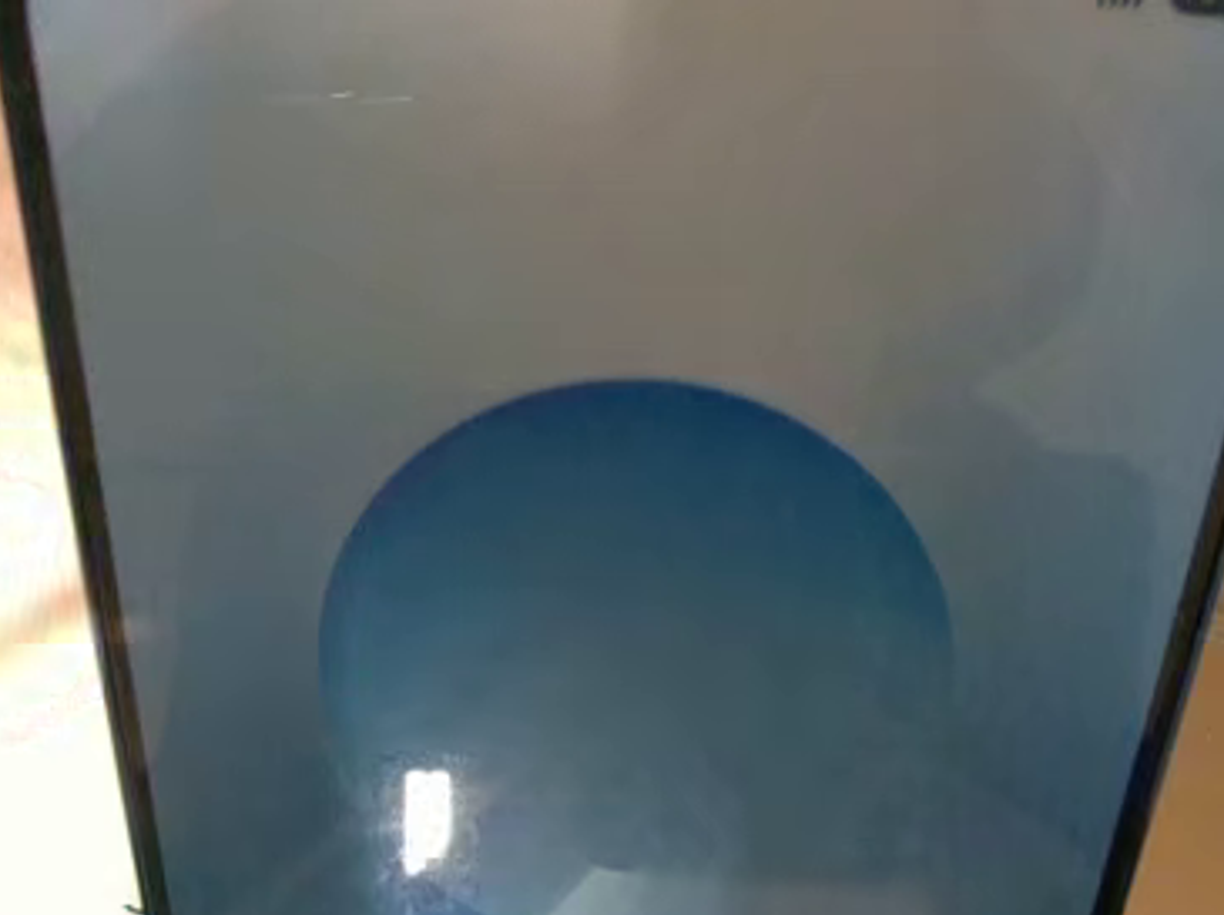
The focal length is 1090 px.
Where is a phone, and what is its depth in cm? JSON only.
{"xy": [665, 350], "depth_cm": 6.6}
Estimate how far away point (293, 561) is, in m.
0.07
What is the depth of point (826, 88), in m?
0.06
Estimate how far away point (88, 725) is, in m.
0.31
